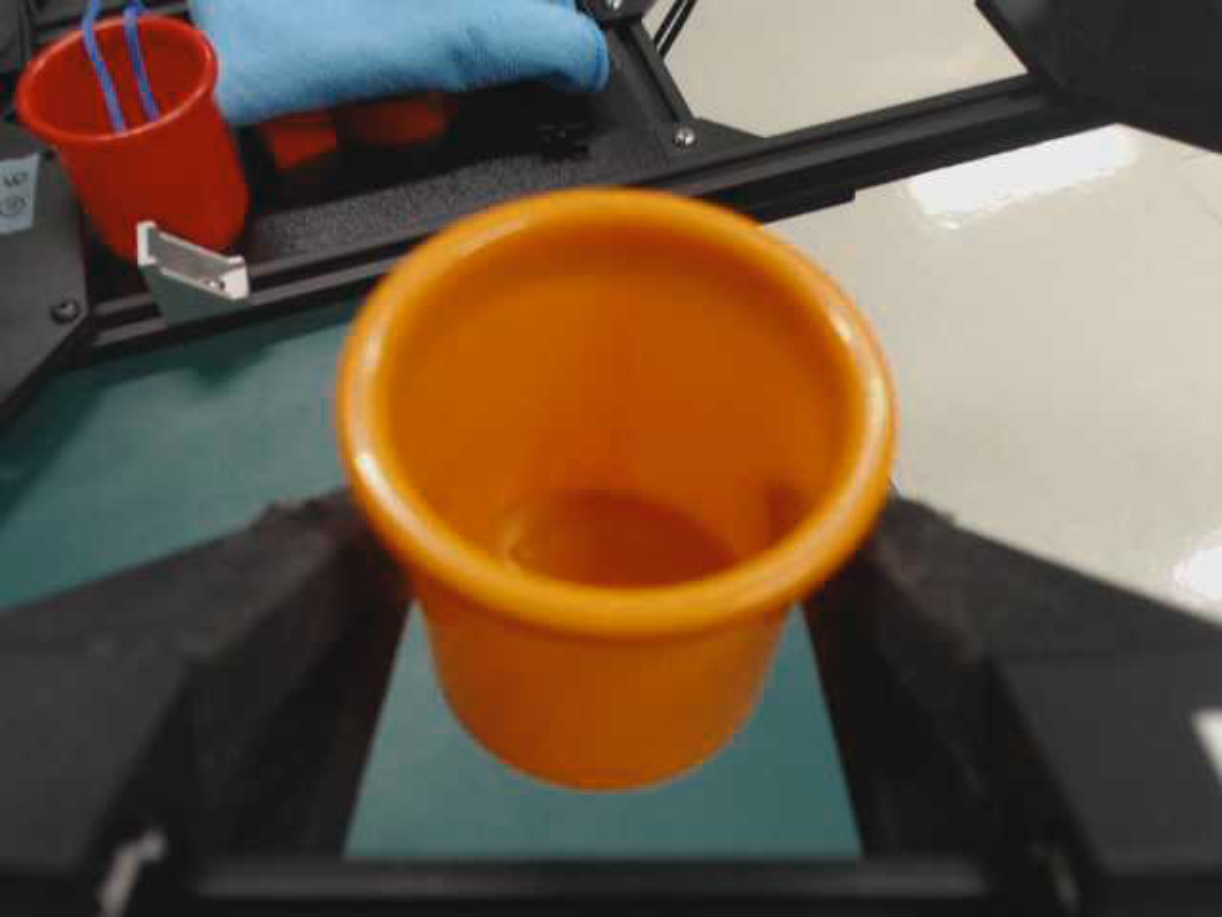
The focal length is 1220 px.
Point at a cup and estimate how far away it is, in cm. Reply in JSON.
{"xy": [167, 170], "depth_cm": 39.6}
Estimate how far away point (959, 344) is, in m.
1.526
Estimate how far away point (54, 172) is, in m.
0.424
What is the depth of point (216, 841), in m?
0.111
